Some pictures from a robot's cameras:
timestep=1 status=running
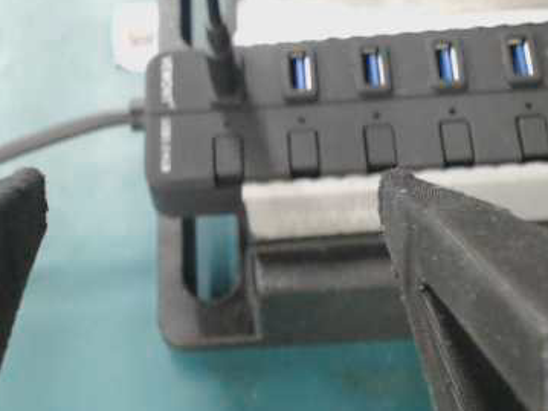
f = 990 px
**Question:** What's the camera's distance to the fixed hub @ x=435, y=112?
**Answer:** 272 mm

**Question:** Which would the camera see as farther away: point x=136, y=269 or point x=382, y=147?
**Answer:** Point x=136, y=269

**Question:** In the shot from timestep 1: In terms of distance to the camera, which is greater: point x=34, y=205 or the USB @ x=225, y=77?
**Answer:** The USB @ x=225, y=77

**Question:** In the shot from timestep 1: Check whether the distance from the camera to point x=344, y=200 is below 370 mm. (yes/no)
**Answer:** Yes

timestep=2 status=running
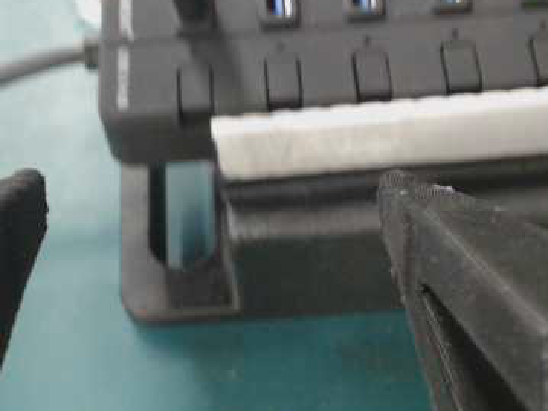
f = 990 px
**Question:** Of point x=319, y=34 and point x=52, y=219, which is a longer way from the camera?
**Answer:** Point x=52, y=219

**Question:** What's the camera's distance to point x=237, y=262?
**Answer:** 231 mm

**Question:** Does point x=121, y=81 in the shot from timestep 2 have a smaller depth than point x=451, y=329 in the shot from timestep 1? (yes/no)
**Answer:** No

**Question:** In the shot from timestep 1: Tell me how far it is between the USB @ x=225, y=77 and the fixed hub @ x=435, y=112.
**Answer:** 58 mm

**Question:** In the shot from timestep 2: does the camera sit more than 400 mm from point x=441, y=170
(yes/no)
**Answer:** No

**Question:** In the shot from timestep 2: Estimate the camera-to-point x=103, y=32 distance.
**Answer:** 240 mm

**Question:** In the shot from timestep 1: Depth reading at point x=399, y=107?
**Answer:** 274 mm

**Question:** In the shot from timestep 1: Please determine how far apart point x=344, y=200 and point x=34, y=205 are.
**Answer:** 122 mm

